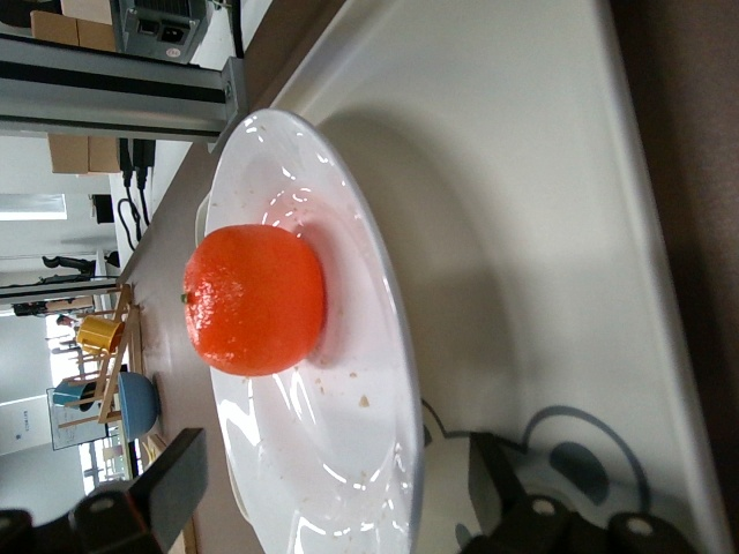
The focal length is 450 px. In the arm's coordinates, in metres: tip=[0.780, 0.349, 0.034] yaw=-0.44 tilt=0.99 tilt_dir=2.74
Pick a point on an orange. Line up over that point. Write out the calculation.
Orange: pixel (255, 297)
Going straight down, the gripper lands at: (392, 424)
Error right in the picture: about -0.050 m
Error up in the picture: about 0.047 m
Picture right, in the arm's axes = (cos(yaw), sin(yaw)) = (cos(-0.44), sin(-0.44)) = (0.905, -0.426)
Picture up, in the arm's axes = (-sin(yaw), cos(yaw)) = (0.426, 0.905)
Move = error right * picture right + error up * picture up = -0.050 * (0.905, -0.426) + 0.047 * (0.426, 0.905) = (-0.025, 0.064) m
Target = tip + move = (0.780, 0.349) + (-0.025, 0.064) = (0.755, 0.413) m
Length of the move = sqrt((-0.025)^2 + 0.064^2) = 0.069 m
Lined up before the move (within 0.02 m)? 0.069 >= 0.02, so no
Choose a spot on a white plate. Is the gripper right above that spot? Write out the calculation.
White plate: pixel (321, 435)
Going straight down, the gripper lands at: (392, 424)
Error right in the picture: about -0.063 m
Error up in the picture: about -0.032 m
Picture right, in the arm's axes = (cos(yaw), sin(yaw)) = (cos(-0.44), sin(-0.44)) = (0.905, -0.426)
Picture up, in the arm's axes = (-sin(yaw), cos(yaw)) = (0.426, 0.905)
Move = error right * picture right + error up * picture up = -0.063 * (0.905, -0.426) + (-0.032) * (0.426, 0.905) = (-0.071, -0.002) m
Target = tip + move = (0.780, 0.349) + (-0.071, -0.002) = (0.709, 0.347) m
Length of the move = sqrt((-0.071)^2 + (-0.002)^2) = 0.071 m
Lined up (within 0.02 m)? 0.071 >= 0.02, so no
